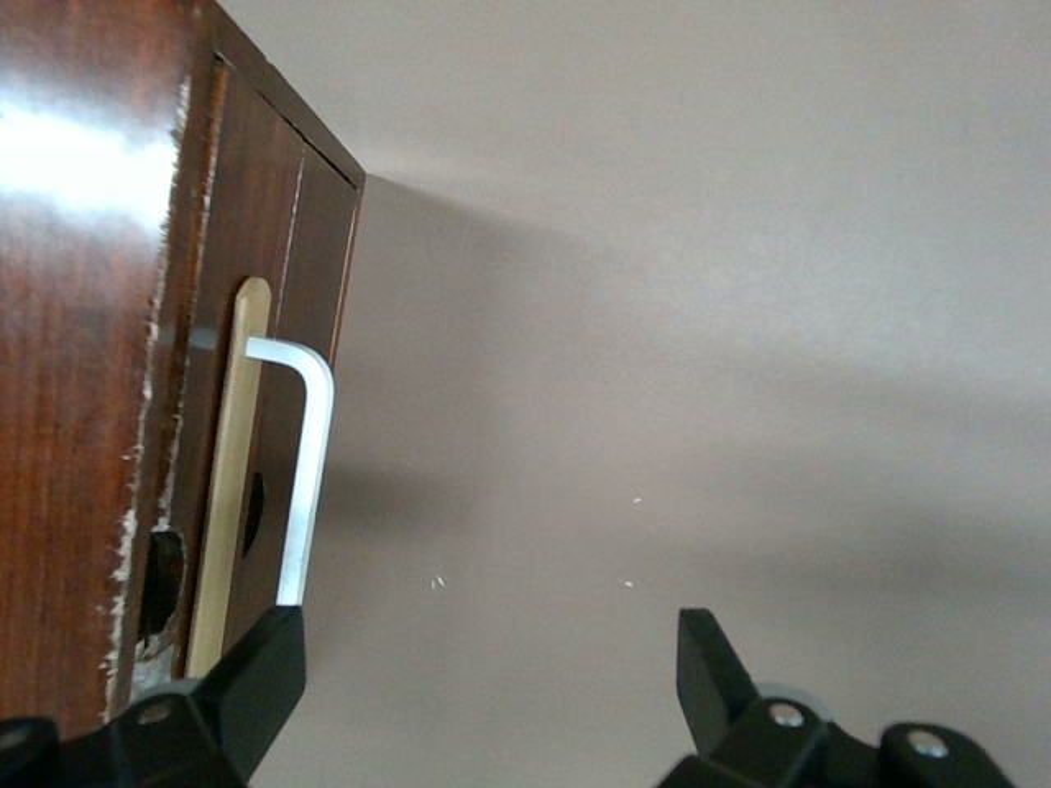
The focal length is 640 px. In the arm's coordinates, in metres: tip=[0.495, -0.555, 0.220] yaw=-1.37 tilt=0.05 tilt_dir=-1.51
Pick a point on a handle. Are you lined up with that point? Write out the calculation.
Handle: pixel (304, 476)
Going straight down, the gripper lands at: (495, 468)
Error right in the image ≈ -0.070 m
Error up in the image ≈ 0.029 m
Image right, in the arm's axes = (cos(yaw), sin(yaw)) = (cos(-1.37), sin(-1.37)) = (0.199, -0.980)
Image up, in the arm's axes = (-sin(yaw), cos(yaw)) = (0.980, 0.199)
Move = error right * image right + error up * image up = -0.070 * (0.199, -0.980) + 0.029 * (0.980, 0.199) = (0.014, 0.074) m
Target = tip + move = (0.495, -0.555) + (0.014, 0.074) = (0.509, -0.481) m
Distance to move = sqrt(0.014^2 + 0.074^2) = 0.075 m
Lined up (within 0.02 m)? 0.075 >= 0.02, so no
